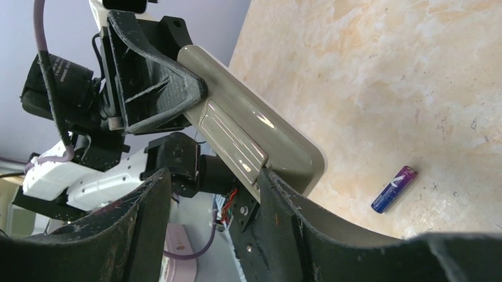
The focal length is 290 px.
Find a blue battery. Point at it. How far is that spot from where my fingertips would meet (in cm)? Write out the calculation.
Where the fingertips would meet: at (215, 174), depth ~ 14.9 cm
Blue battery: at (406, 176), depth ~ 20.8 cm
Ahead = object depth - fingertip depth = 20.8 - 14.9 = 5.9 cm
Right of the fingertips ~ 13.9 cm
Down from the fingertips ~ 1.0 cm
Straight-line distance = sqrt(ahead**2 + right**2 + down**2) = sqrt(5.9**2 + 13.9**2 + 1.0**2) = 15.1 cm
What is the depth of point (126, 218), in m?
0.083
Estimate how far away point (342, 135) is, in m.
0.286
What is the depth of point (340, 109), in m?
0.298
